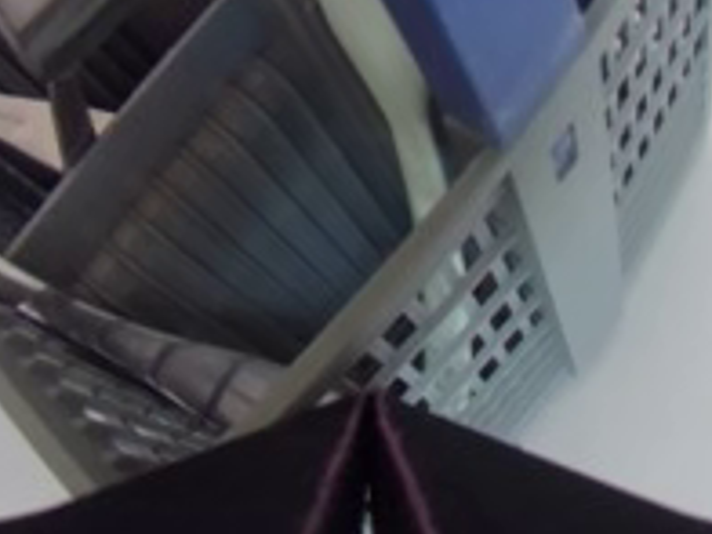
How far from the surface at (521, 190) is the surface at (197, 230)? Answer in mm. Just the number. 70
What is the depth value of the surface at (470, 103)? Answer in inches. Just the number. 3.5
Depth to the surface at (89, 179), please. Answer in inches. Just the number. 5.2
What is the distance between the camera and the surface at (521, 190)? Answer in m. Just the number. 0.104
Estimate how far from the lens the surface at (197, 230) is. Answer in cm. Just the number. 15.2
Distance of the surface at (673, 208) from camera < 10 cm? No
